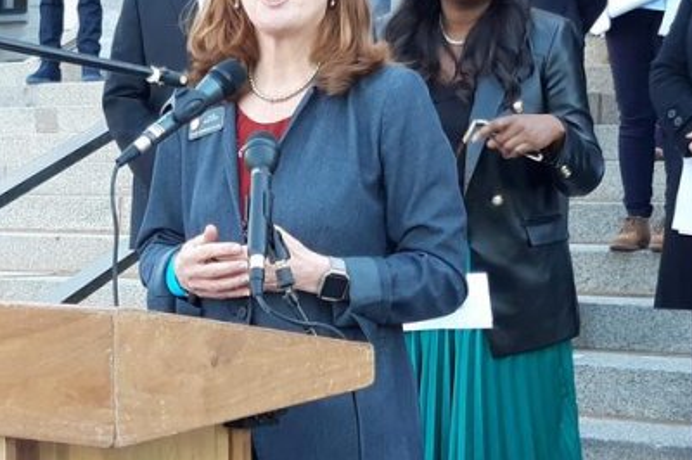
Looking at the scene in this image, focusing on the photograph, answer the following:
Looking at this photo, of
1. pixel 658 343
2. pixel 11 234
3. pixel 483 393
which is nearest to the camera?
pixel 483 393

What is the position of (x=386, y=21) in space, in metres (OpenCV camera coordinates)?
(0.11, -0.59, 4.46)

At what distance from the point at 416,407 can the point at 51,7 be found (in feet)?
25.1

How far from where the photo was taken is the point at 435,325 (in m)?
4.04

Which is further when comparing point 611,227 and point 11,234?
point 11,234

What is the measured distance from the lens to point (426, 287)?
109 inches

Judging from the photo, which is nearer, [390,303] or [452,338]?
[390,303]

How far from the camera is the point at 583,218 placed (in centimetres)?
658

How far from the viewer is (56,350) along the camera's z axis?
2110 millimetres

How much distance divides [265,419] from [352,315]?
0.30 m

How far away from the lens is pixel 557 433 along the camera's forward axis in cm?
419

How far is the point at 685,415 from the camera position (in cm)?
537

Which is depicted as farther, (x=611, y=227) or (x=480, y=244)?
(x=611, y=227)

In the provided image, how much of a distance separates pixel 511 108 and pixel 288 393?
186 cm

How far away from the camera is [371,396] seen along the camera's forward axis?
283 cm

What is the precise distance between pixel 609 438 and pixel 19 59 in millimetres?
8421

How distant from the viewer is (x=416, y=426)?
293 centimetres

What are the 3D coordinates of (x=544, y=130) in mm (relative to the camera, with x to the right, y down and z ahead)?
(496, -249, 3977)

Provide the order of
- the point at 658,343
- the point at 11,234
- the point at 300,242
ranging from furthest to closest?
1. the point at 11,234
2. the point at 658,343
3. the point at 300,242

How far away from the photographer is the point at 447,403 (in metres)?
4.08

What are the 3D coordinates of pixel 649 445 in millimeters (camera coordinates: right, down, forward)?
(961, 681, 5060)

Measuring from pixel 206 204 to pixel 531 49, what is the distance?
1604mm

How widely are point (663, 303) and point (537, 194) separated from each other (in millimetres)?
719
